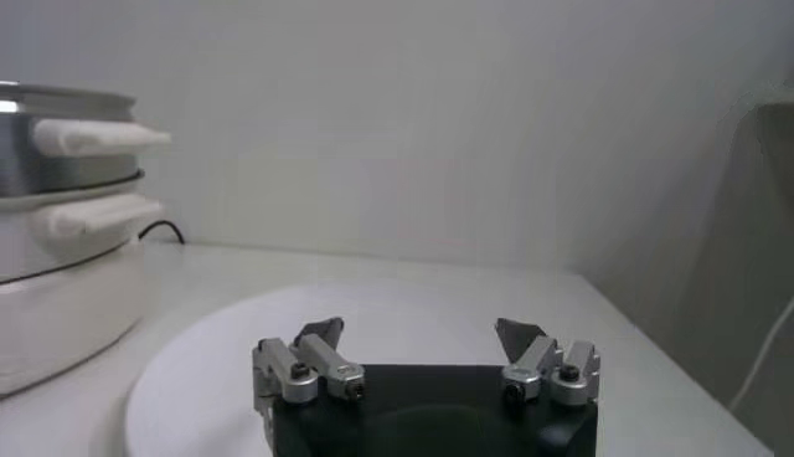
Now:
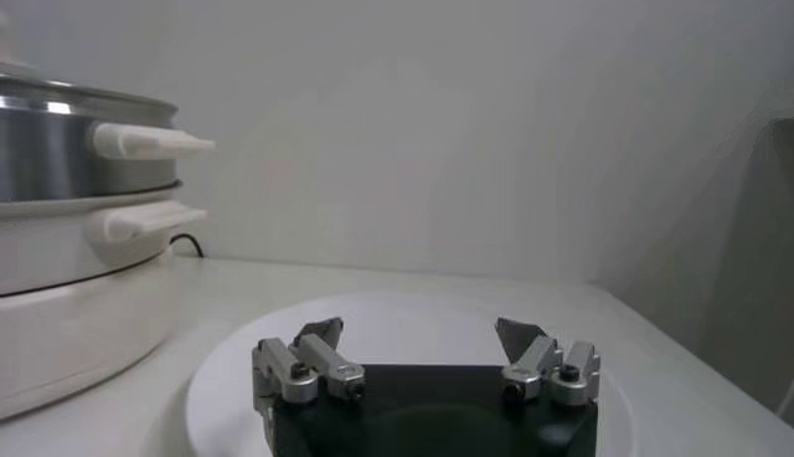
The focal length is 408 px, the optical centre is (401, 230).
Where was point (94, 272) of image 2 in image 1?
[45, 267]
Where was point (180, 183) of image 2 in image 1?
[142, 173]
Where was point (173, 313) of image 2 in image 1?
[137, 303]
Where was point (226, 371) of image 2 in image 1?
[178, 364]
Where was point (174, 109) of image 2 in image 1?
[130, 102]
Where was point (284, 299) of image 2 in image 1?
[256, 287]
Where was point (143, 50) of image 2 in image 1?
[115, 33]
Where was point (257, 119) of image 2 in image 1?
[233, 105]
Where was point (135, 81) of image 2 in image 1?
[109, 65]
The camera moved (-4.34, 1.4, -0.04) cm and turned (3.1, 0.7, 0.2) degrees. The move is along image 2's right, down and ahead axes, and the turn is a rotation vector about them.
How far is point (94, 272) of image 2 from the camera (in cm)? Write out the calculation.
Same point in image 1: (45, 267)
Lens distortion: small
Without the rotation = (45, 267) rotated by (-3.1, -0.7, -0.2) degrees = (34, 291)
Disparity in x = 34 − 94 = -60 px
Pixels from centre = 34 − 401 = -367 px
Depth = (focal length × move right − pixels from centre × move ahead) / disparity = (408 × (-4.34) − (-367) × (-0.04)) / (-60) = (-1770.72 − 14.68) / (-60) = -1785.4 / (-60) = 29.8 cm
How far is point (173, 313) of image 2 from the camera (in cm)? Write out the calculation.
Same point in image 1: (137, 303)
Lens distortion: small
Without the rotation = (137, 303) rotated by (-3.1, -0.7, -0.2) degrees = (127, 328)
Disparity in x = 127 − 173 = -46 px
Pixels from centre = 127 − 401 = -274 px
Depth = (focal length × move right − pixels from centre × move ahead) / disparity = (408 × (-4.34) − (-274) × (-0.04)) / (-46) = (-1770.72 − 10.96) / (-46) = -1781.68 / (-46) = 38.7 cm
